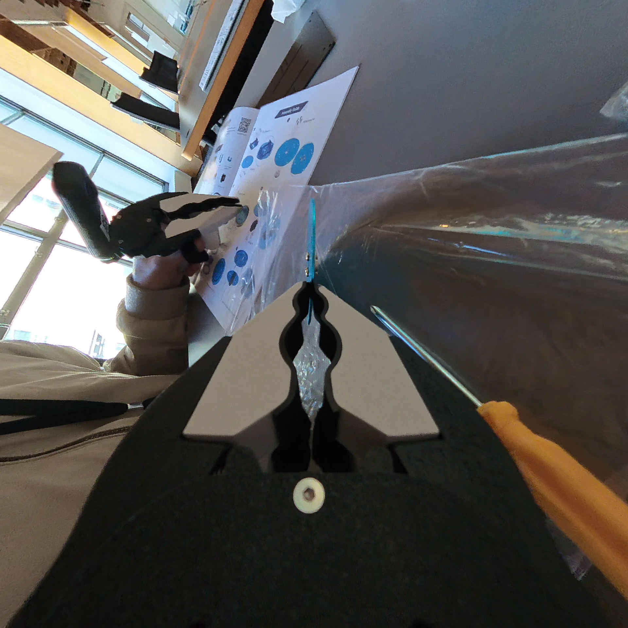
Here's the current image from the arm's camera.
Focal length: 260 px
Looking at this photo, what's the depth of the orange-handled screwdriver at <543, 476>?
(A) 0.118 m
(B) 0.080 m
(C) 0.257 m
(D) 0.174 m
B
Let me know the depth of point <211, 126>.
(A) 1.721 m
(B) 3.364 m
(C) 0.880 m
C
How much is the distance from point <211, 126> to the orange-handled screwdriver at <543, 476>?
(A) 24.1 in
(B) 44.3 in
B
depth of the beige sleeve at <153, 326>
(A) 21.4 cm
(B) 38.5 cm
B
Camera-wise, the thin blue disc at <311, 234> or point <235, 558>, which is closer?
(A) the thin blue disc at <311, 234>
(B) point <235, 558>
B
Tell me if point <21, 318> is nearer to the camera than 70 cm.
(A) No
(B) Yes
A
